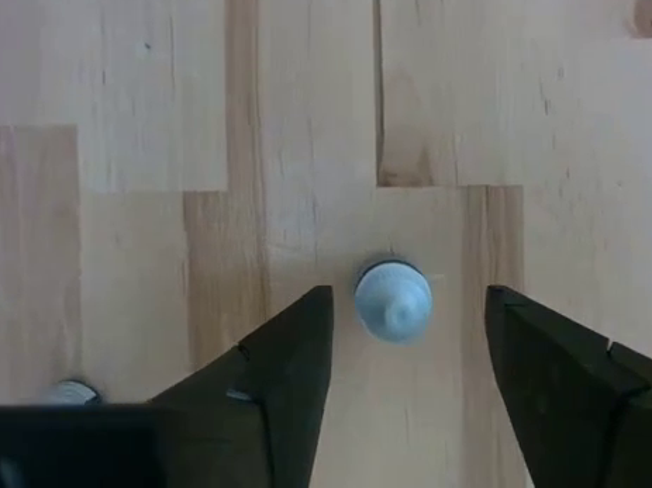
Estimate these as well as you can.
[request] how far left right up down to get on the small bottle at pixel (x=395, y=300)
I need it in mm.
[reply] 6 mm to the left and 10 mm up
